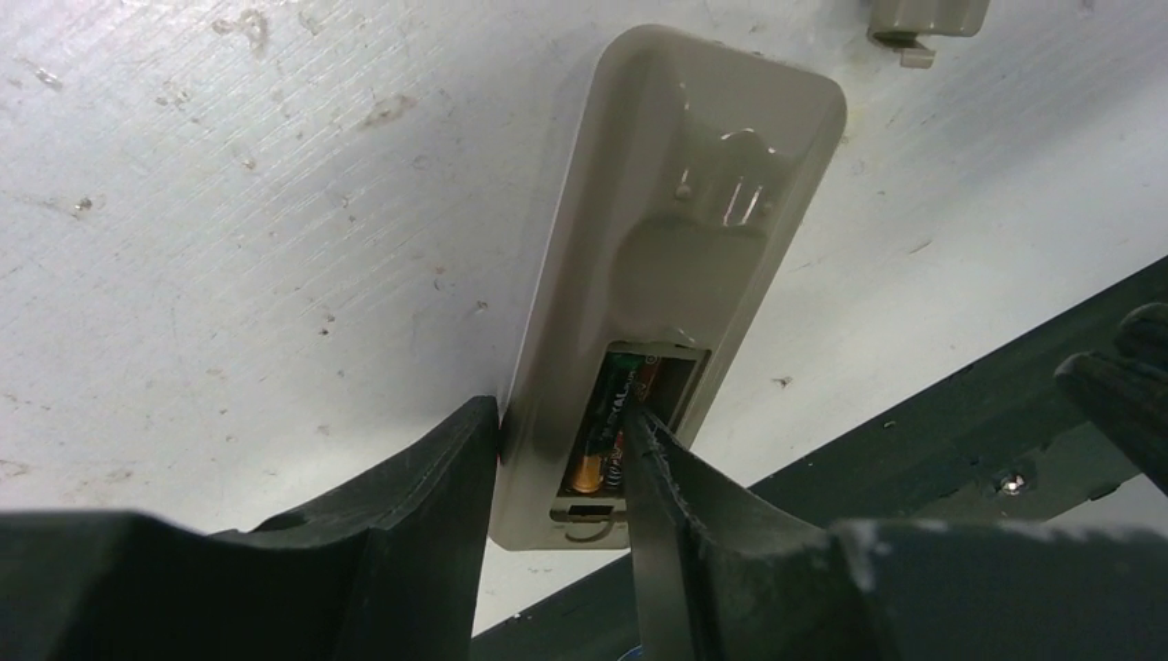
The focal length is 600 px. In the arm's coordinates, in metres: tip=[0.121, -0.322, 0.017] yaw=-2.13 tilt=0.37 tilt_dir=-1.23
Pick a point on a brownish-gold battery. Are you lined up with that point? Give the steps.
Brownish-gold battery: pixel (586, 481)
Spot straight below the gripper: (560, 405)
Gap right in the picture ≈ 0.003 m
Gap up in the picture ≈ -0.012 m
Picture right, in the arm's axes = (cos(yaw), sin(yaw)) = (cos(-2.13), sin(-2.13)) = (-0.531, -0.848)
Picture up, in the arm's axes = (-sin(yaw), cos(yaw)) = (0.848, -0.531)
Move = gap right × picture right + gap up × picture up = 0.003 × (-0.531, -0.848) + (-0.012) × (0.848, -0.531) = (-0.012, 0.004) m
Goal = tip + move = (0.121, -0.322) + (-0.012, 0.004) = (0.109, -0.318) m
Length of the move = √((-0.012)² + 0.004²) = 0.013 m
Lined up (within 0.02 m)? 0.013 < 0.02, so yes
